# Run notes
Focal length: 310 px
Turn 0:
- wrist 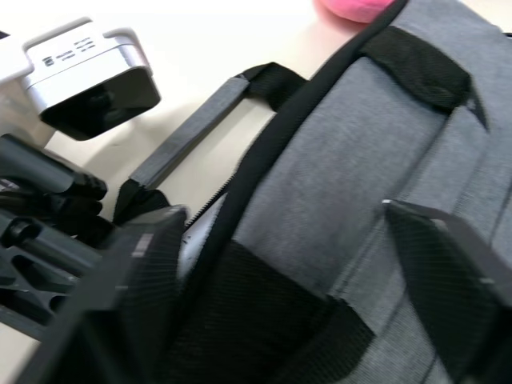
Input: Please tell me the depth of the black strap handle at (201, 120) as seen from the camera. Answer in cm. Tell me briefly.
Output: It's about 19.0 cm away.
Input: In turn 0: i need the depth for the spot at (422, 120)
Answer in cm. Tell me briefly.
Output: Roughly 12.7 cm.
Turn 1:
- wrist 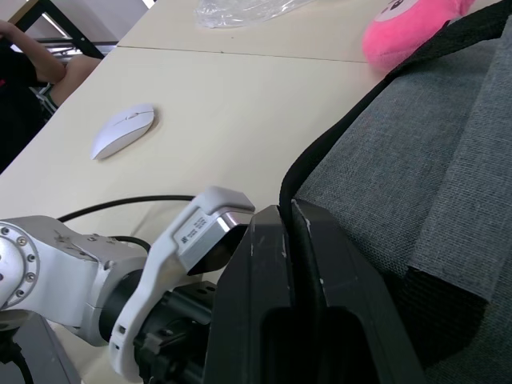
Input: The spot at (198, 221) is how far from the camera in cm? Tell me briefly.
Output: Estimated at 16.2 cm.
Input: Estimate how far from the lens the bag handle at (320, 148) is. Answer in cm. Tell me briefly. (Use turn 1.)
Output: I'd say 12.3 cm.
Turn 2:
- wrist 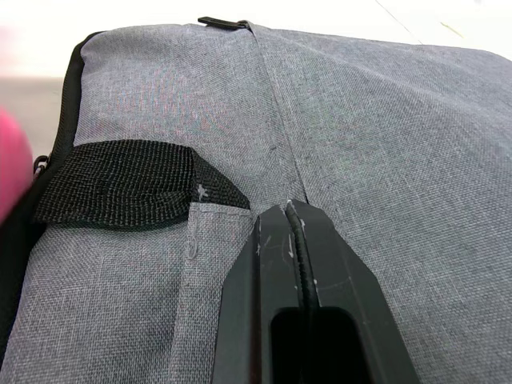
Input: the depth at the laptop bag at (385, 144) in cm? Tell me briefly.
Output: 10.8 cm or so.
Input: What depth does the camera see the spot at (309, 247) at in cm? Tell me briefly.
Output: Approximately 6.8 cm.
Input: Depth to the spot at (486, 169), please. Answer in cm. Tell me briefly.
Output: Somewhere near 9.9 cm.
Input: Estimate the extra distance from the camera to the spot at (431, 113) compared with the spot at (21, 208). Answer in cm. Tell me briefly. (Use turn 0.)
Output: Close to 2.8 cm.
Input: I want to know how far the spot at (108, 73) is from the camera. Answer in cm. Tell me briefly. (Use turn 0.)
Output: 10.5 cm or so.
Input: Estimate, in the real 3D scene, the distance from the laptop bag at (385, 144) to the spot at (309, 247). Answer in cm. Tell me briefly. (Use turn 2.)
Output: My estimate is 5.8 cm.
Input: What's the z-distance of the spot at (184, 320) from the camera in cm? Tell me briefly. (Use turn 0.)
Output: Its depth is about 8.9 cm.
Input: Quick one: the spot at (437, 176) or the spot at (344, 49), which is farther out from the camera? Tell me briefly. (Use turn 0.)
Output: Farther: the spot at (344, 49)
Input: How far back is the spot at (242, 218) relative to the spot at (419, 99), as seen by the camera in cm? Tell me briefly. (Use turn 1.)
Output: by 3.6 cm
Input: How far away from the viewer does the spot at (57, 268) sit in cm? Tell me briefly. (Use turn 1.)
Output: It's about 18.6 cm away.
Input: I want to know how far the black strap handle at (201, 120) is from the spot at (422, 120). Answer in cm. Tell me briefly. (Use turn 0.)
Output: 11.9 cm
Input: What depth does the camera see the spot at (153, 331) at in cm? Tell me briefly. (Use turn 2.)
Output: 7.6 cm.
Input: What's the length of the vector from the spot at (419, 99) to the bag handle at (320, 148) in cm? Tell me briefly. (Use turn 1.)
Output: The distance is about 4.4 cm.
